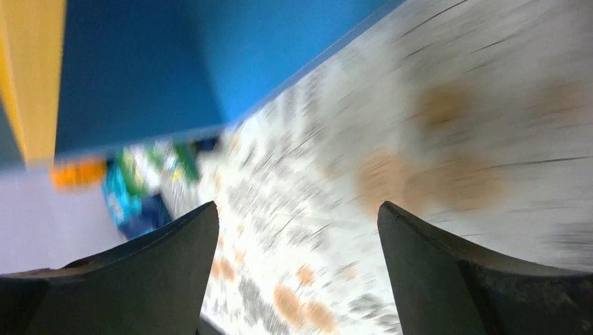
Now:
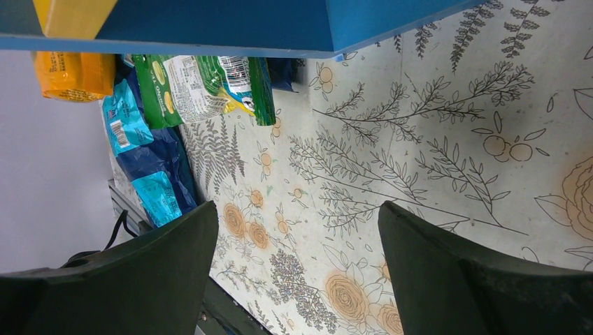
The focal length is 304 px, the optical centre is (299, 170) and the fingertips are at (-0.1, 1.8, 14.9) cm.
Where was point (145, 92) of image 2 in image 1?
[124, 175]
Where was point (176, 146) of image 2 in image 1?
[160, 209]
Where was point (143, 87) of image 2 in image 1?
[123, 173]
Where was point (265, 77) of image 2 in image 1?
[189, 153]
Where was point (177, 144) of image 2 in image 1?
[160, 208]
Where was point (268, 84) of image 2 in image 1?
[193, 155]
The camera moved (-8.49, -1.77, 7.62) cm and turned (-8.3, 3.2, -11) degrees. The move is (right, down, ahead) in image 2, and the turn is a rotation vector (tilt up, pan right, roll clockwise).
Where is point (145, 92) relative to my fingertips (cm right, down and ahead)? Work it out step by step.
In image 1: (124, 175)
Lens distortion: small
With the camera's turn undone = (124, 175) rotated by (8.3, -3.2, 11) degrees = (104, 93)
Disparity in x = 104 − 145 = -41 px
Pixels from centre = 104 − 299 = -195 px
Depth = (focal length × move right − pixels from centre × move ahead) ÷ disparity = (304 × (-8.49) − (-195) × 7.62) ÷ (-41) = (-2580.96 − (-1485.9)) ÷ (-41) = -1095.06 ÷ (-41) = 26.7 cm
Right of the camera ≈ -13.7 cm
Down from the camera ≈ -7.0 cm
Offset = (right, down, depth) − fingertips = (-13.7, -7.0, 26.7) − (-0.1, 1.8, 14.9) = (-13.6, -8.8, 11.8) cm
Between the fingers? no
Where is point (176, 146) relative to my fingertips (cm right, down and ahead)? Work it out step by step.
In image 1: (160, 209)
Lens distortion: small
With the camera's turn undone = (160, 209) rotated by (8.3, -3.2, 11) degrees = (138, 136)
Disparity in x = 138 − 176 = -38 px
Pixels from centre = 138 − 299 = -161 px
Depth = (focal length × move right − pixels from centre × move ahead) ÷ disparity = (304 × (-8.49) − (-161) × 7.62) ÷ (-38) = (-2580.96 − (-1226.82)) ÷ (-38) = -1354.14 ÷ (-38) = 35.6 cm
Right of the camera ≈ -14.5 cm
Down from the camera ≈ -2.9 cm
Offset = (right, down, depth) − fingertips = (-14.5, -2.9, 35.6) − (-0.1, 1.8, 14.9) = (-14.4, -4.7, 20.7) cm
Between the fingers? no
